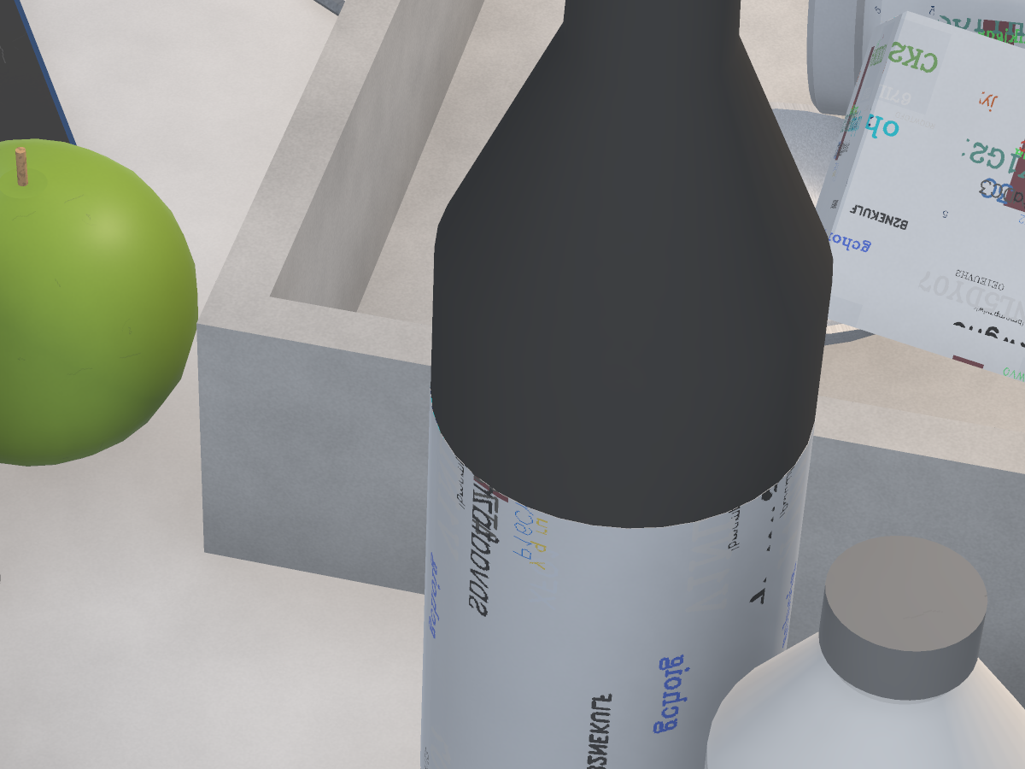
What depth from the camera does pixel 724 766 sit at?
671mm

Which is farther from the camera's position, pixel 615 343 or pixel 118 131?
pixel 118 131

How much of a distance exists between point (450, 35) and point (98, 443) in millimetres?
193

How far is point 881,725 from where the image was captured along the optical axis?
64.8cm

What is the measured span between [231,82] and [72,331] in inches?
7.39

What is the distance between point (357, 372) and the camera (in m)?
0.813

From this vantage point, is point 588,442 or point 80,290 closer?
point 588,442

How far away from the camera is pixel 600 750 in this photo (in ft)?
2.309

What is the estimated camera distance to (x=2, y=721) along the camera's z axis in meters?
0.821

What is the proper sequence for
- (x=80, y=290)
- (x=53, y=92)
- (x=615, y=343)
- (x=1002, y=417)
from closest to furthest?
(x=615, y=343) → (x=80, y=290) → (x=1002, y=417) → (x=53, y=92)

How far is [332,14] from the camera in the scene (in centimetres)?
103.4

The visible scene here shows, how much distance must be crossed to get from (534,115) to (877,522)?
0.676ft

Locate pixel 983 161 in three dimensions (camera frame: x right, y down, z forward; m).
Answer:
(0.111, -0.053, 0.828)

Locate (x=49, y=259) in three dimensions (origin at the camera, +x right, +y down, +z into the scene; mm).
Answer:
(-111, -30, 837)

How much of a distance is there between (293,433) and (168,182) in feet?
0.534

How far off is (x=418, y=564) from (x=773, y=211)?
0.769ft

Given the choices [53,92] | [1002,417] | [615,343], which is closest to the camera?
[615,343]

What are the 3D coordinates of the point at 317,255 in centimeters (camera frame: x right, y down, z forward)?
(-4.8, -3.2, 86.8)

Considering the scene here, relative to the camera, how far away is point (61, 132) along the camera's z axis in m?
0.974

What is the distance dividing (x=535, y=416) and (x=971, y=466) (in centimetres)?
17.2

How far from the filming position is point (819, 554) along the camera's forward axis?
0.818 meters

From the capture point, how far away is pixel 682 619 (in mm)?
681

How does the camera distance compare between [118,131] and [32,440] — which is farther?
[118,131]
